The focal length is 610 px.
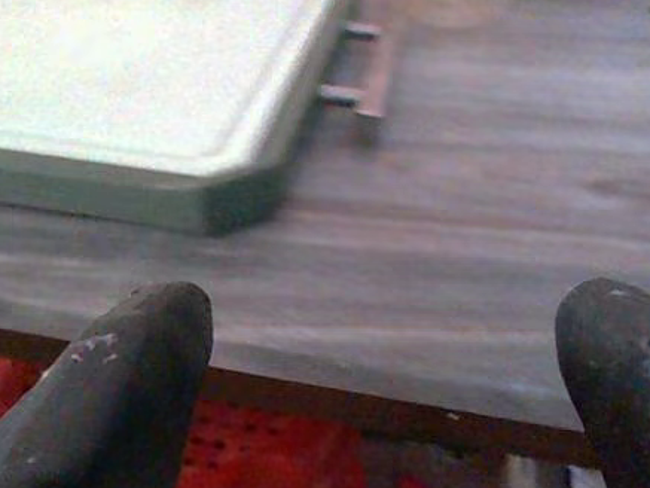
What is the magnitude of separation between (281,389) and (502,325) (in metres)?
0.072

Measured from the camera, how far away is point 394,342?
0.590 ft

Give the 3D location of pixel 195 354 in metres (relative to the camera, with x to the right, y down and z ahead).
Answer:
(-0.020, 0.017, 0.094)

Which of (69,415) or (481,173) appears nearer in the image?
(69,415)

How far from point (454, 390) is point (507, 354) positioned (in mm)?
20

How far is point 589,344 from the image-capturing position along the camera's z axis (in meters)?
0.087

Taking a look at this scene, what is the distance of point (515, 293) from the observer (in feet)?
0.652

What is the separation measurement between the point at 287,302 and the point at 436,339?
0.156 ft

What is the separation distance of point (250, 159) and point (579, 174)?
5.65 inches

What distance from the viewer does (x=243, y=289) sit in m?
0.194

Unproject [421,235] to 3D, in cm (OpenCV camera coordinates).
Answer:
(3.5, -0.3, 22.0)

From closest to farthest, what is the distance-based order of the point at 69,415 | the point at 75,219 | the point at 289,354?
the point at 69,415 < the point at 289,354 < the point at 75,219

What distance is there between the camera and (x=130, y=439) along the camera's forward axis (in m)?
0.067

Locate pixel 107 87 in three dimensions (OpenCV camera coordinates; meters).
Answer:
(-0.087, -0.063, 0.251)

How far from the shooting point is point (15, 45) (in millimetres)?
280

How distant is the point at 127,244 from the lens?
0.207 metres

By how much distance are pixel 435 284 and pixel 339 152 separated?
0.283ft

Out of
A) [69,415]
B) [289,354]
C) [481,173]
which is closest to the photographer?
[69,415]

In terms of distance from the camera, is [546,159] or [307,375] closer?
[307,375]

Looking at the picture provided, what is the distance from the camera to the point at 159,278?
196mm

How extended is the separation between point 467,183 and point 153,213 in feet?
0.407

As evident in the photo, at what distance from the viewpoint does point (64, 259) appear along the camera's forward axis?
0.660 ft
